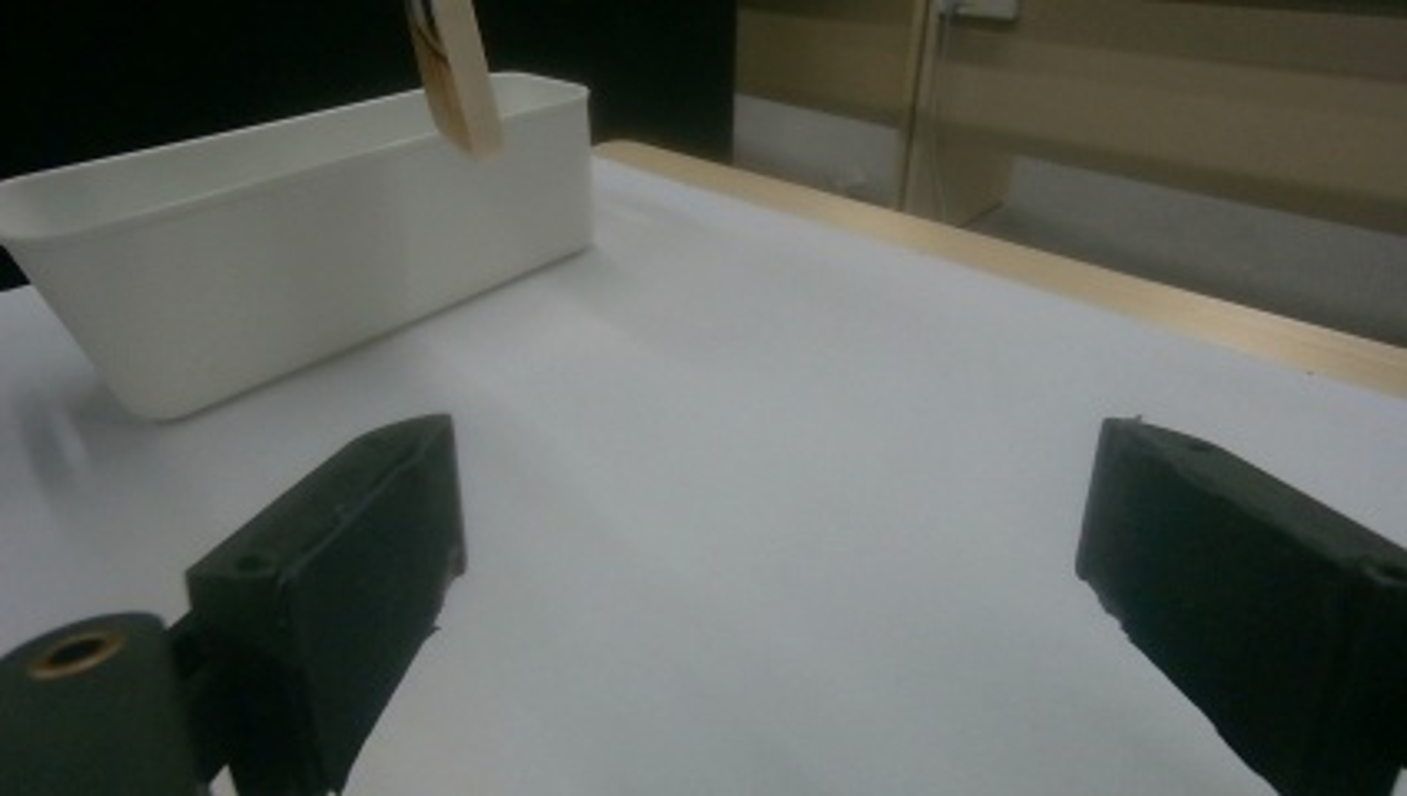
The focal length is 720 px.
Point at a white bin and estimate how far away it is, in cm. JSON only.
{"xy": [316, 250], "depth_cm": 33.1}
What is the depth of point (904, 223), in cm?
52.8
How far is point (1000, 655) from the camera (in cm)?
21.5
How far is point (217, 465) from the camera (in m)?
0.299
